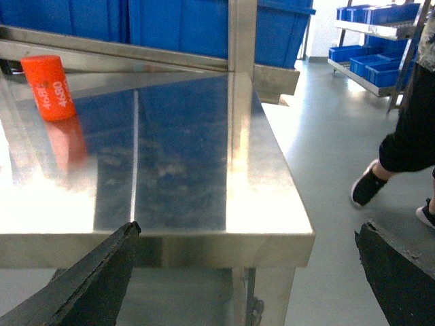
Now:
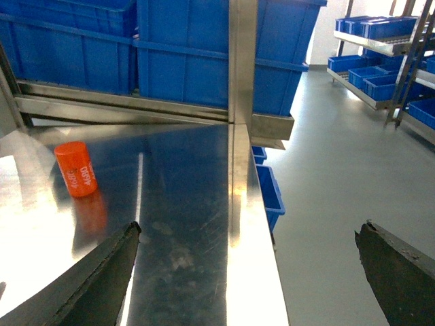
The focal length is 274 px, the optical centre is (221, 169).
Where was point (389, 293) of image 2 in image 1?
on the gripper
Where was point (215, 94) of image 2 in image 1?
[213, 42]
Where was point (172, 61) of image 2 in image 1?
[166, 2]
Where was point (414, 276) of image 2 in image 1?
on the gripper
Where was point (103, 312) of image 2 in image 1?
on the gripper
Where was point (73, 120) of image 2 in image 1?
hidden
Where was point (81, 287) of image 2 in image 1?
on the gripper
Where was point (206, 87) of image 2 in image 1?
[203, 34]
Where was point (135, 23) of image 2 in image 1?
out of view
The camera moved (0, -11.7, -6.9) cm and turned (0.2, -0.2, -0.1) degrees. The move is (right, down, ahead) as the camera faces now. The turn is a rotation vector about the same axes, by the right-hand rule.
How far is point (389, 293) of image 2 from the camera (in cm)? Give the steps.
Match in image 1: it moves with the camera, so can't triangulate
Estimated depth ≈ 8.2 cm
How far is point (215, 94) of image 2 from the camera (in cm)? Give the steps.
Match in image 1: (213, 42)
Lens distortion: small
Corrected for the turn = (213, 42) rotated by (-0.2, 0.2, 0.1) degrees = (214, 43)
Disparity in y = 43 − 94 = -51 px
Pixels from centre = 43 − 169 = -126 px
Depth = (focal length × move down − pixels from centre × move ahead) ÷ disparity = (274 × (-11.7) − (-126) × (-6.9)) ÷ (-51) = (-3205.8 − 869.4) ÷ (-51) = -4075.2 ÷ (-51) = 79.9 cm
